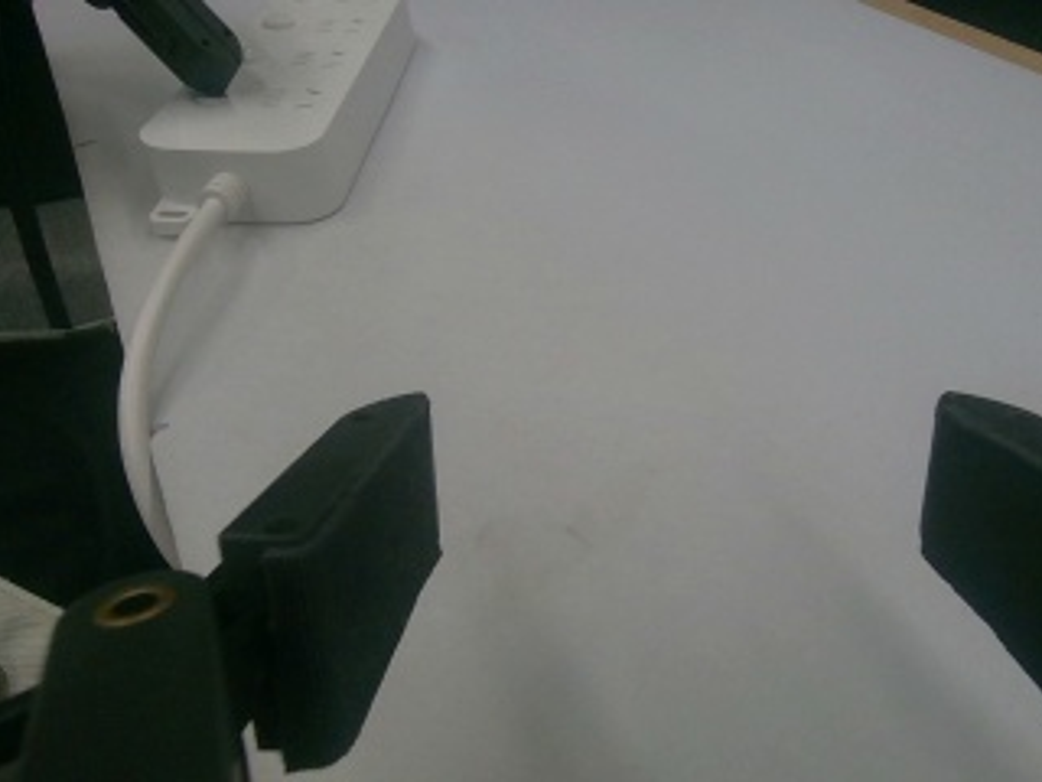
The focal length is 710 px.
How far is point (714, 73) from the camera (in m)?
0.41
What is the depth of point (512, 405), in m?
0.21
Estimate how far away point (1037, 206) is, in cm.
32.3
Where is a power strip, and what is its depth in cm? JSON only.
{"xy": [288, 135], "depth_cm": 26.5}
